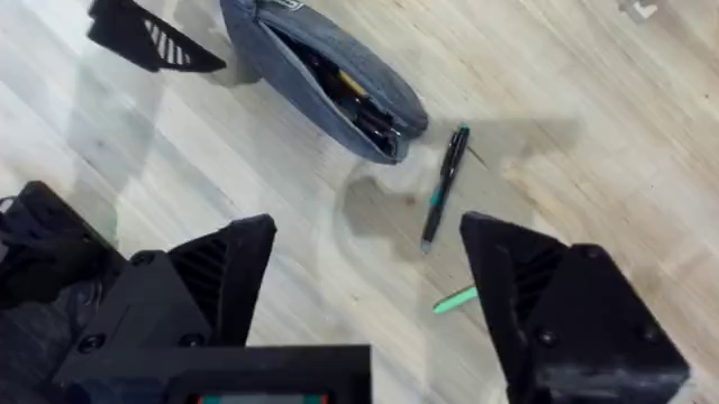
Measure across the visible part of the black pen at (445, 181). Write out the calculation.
Real span ≈ 14.3 cm
Edges: (422, 251), (464, 125)
Span in the image = √((464 − 422)² + (251 − 125)²) = 133 px
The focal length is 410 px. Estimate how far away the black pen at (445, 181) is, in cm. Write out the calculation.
Depth = focal length × real span / span in the image = 410 × 14.3 / 133 = 44.1 cm
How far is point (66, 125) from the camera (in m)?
0.49
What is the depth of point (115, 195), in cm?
49.3
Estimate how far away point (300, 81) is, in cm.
38.0
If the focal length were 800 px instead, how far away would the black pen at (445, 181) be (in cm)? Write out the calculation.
Depth = focal length × real span / span in the image = 800 × 14.3 / 133 = 86.0 cm
